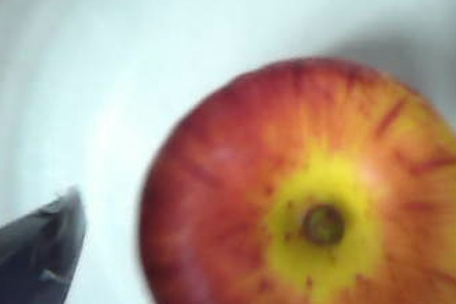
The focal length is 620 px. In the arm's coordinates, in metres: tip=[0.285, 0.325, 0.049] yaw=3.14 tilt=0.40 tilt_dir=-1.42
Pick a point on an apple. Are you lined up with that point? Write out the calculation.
Apple: pixel (317, 229)
Where the gripper would land: (300, 210)
Error right in the image: about 0.004 m
Error up in the image: about 0.002 m
Image right, in the arm's axes = (cos(yaw), sin(yaw)) = (cos(3.14), sin(3.14)) = (-1.000, 0.002)
Image up, in the arm's axes = (-sin(yaw), cos(yaw)) = (-0.002, -1.000)
Move = error right * image right + error up * image up = 0.004 * (-1.000, 0.002) + 0.002 * (-0.002, -1.000) = (-0.004, -0.002) m
Goal = tip + move = (0.285, 0.325) + (-0.004, -0.002) = (0.281, 0.323) m
Length of the move = sqrt((-0.004)^2 + (-0.002)^2) = 0.004 m
Lined up (within 0.02 m)? 0.004 < 0.02, so yes
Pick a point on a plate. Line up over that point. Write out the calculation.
Plate: pixel (18, 11)
Where the gripper would land: (300, 210)
Error right in the image: about -0.074 m
Error up in the image: about 0.046 m
Image right, in the arm's axes = (cos(yaw), sin(yaw)) = (cos(3.14), sin(3.14)) = (-1.000, 0.002)
Image up, in the arm's axes = (-sin(yaw), cos(yaw)) = (-0.002, -1.000)
Move = error right * image right + error up * image up = -0.074 * (-1.000, 0.002) + 0.046 * (-0.002, -1.000) = (0.074, -0.046) m
Goal = tip + move = (0.285, 0.325) + (0.074, -0.046) = (0.359, 0.279) m
Length of the move = sqrt(0.074^2 + (-0.046)^2) = 0.087 m
Lined up to begin with (within 0.02 m)? 0.087 >= 0.02, so no
